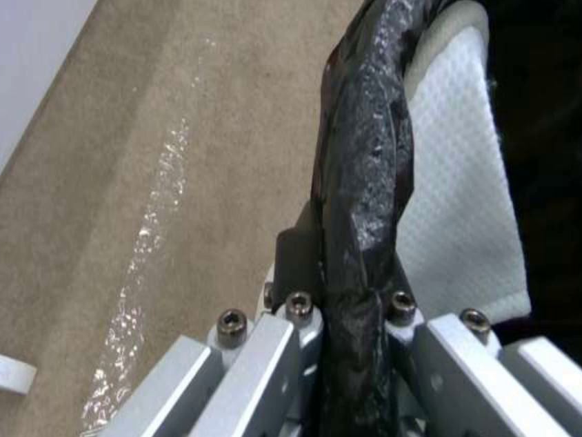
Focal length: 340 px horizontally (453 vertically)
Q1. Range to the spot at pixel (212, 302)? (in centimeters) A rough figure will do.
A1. 52 cm.

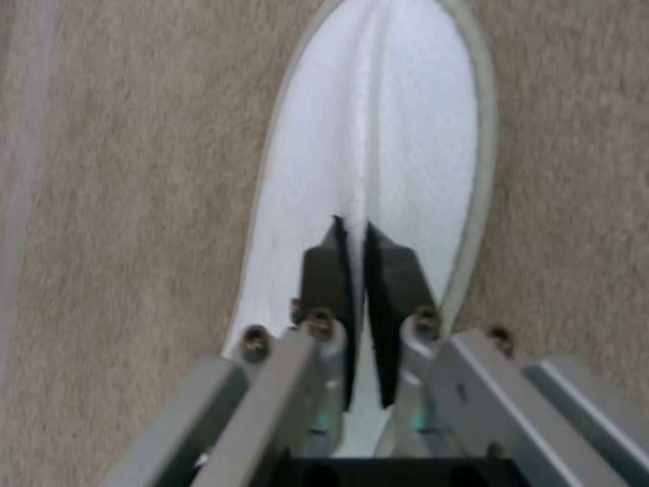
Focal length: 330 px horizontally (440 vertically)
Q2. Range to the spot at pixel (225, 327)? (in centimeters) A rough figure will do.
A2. 19 cm.

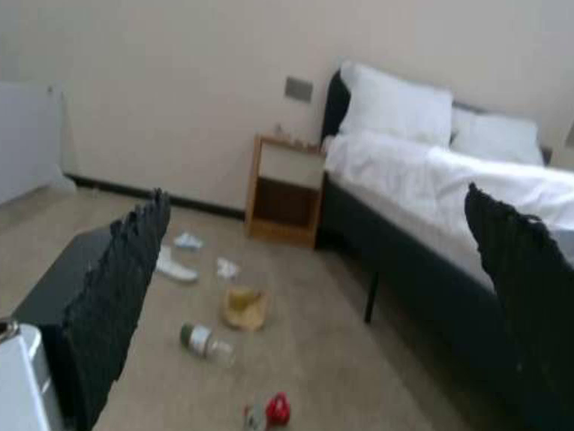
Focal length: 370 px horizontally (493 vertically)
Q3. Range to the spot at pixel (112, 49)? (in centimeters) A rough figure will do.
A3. 210 cm.

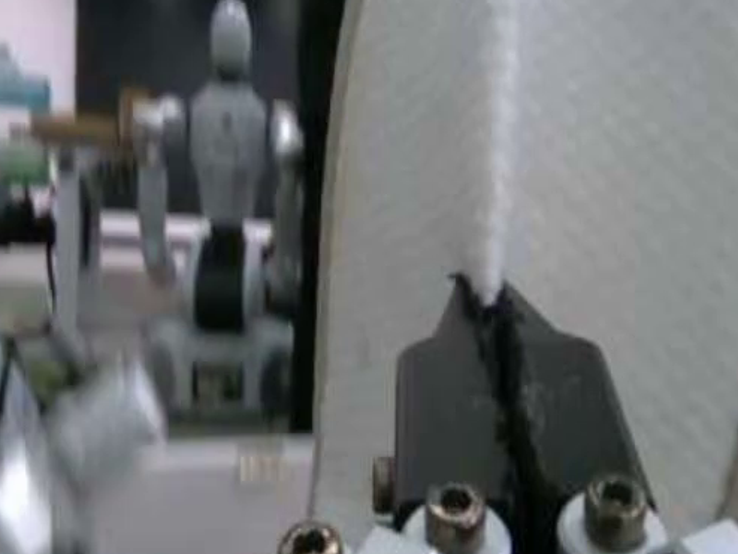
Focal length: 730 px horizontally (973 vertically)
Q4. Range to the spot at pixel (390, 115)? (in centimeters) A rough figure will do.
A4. 17 cm.

